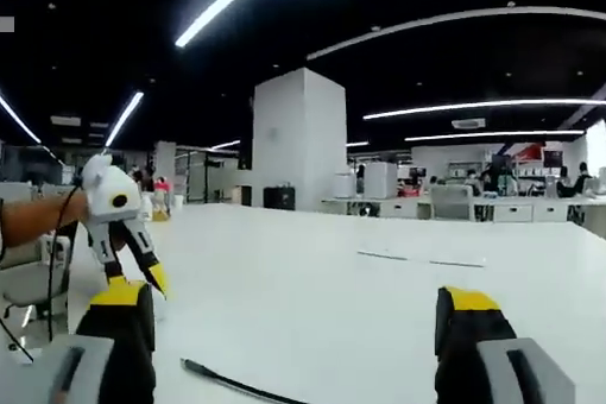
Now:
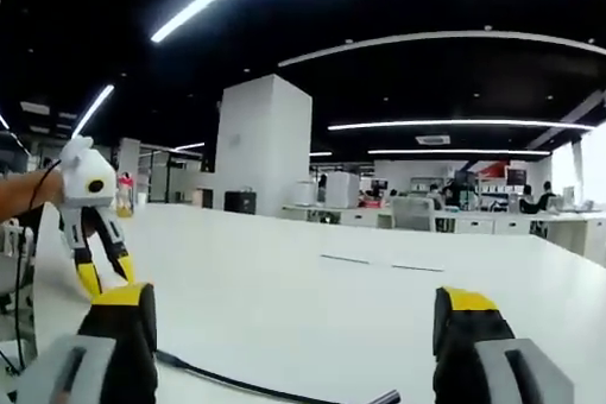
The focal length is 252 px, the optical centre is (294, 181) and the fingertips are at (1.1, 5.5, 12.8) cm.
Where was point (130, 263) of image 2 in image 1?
[161, 271]
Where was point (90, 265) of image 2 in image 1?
[121, 277]
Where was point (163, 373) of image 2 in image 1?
[189, 381]
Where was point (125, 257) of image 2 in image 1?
[156, 265]
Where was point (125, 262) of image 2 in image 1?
[156, 270]
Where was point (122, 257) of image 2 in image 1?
[153, 266]
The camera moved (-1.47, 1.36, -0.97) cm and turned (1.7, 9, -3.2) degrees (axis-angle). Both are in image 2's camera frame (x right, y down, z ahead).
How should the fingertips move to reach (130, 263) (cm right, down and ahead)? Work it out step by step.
Match in image 1: (161, 271)
Lens distortion: too large to triangulate
Depth ≈ 25.9 cm
Right of the camera ≈ -21.0 cm
Down from the camera ≈ 10.4 cm
Offset = (right, down, depth) - fingertips = (-21.0, 10.4, 25.9) - (1.1, 5.5, 12.8) = (-22.1, 4.9, 13.1) cm
Would closing now pinch that exact spot? no
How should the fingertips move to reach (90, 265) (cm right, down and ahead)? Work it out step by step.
Match in image 1: (121, 277)
Lens distortion: too large to triangulate
Depth ≈ 20.9 cm
Right of the camera ≈ -23.7 cm
Down from the camera ≈ 9.8 cm
Offset = (right, down, depth) - fingertips = (-23.7, 9.8, 20.9) - (1.1, 5.5, 12.8) = (-24.8, 4.3, 8.1) cm
Would closing now pinch that exact spot? no
